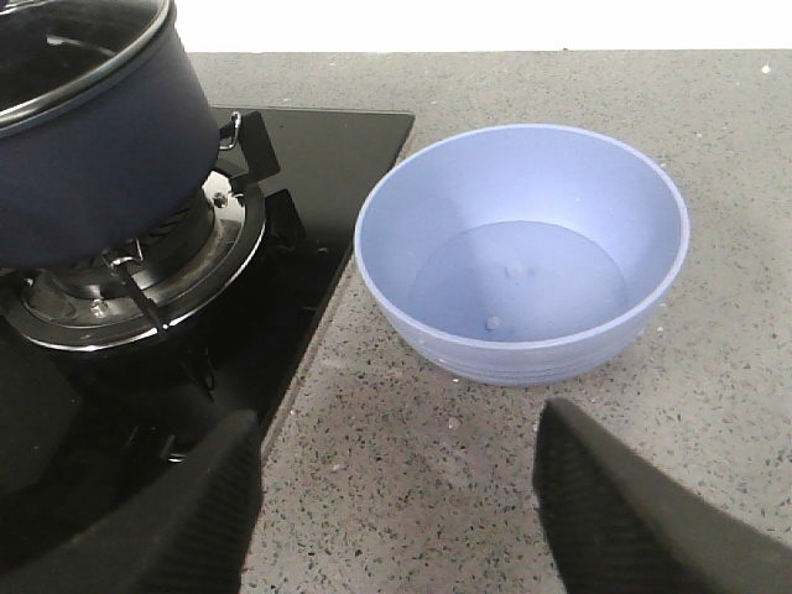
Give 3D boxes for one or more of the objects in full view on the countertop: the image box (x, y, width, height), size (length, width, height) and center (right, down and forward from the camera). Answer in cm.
1. light blue bowl: [354, 125, 335, 260]; [14.5, 14.1, 7.4]; [5.9, -1.2, 30.2] cm

